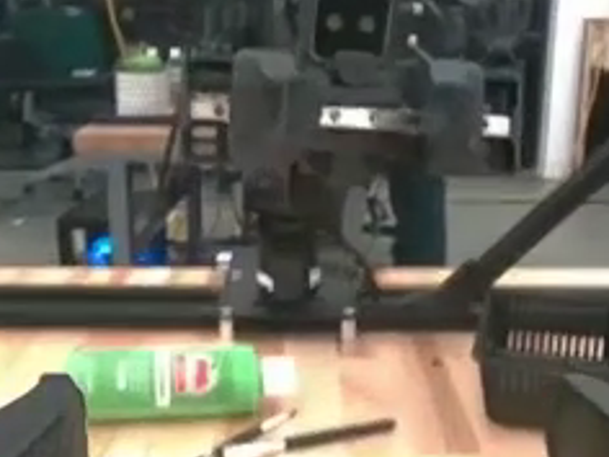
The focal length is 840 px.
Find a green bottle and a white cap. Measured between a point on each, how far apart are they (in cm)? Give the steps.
Green bottle: at (192, 383), depth ≈ 56.8 cm
White cap: at (279, 373), depth ≈ 59.3 cm
Gap in the image plane ≈ 6.0 cm
Depth gap = 59.3 − 56.8 = 2.5 cm
Total distance = √(gap in the image plane² + depth gap²) = √(6.0² + 2.5²) = 6.5 cm
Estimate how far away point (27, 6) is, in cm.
383.5
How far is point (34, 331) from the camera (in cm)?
74.3
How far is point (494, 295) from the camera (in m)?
0.681
